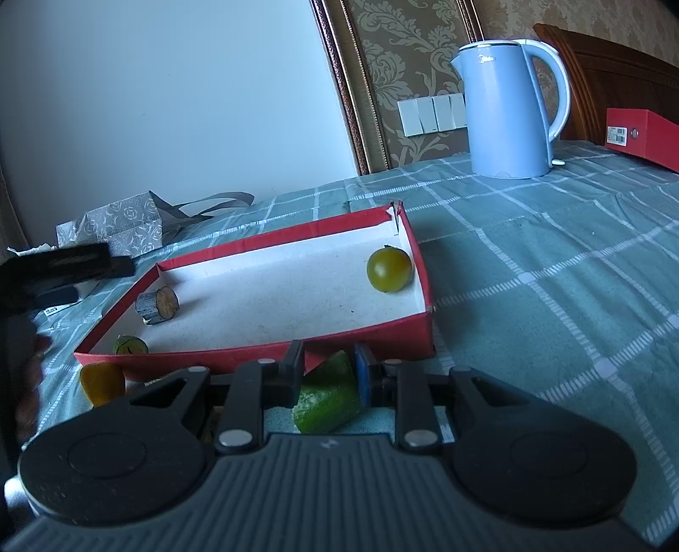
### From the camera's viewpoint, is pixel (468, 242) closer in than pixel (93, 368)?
no

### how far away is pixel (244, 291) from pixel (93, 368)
6.7 inches

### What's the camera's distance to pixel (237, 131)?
28.3 inches

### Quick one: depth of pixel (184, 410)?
2.5 inches

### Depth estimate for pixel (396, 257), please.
9.3 inches

